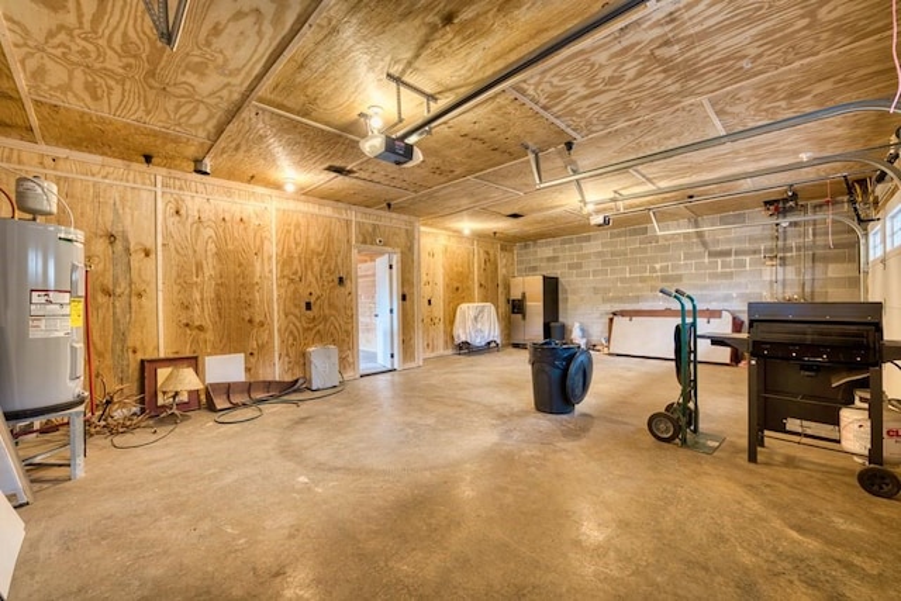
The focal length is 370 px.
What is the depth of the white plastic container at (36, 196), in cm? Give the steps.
Edge pixels: (14, 196), (58, 196)
Real size ~ 29.4 cm
Apparent size = 58 - 14 = 44 px
Distance from the camera = focal length * real size / apparent size = 370 * 29.4 / 44 = 247.2 cm
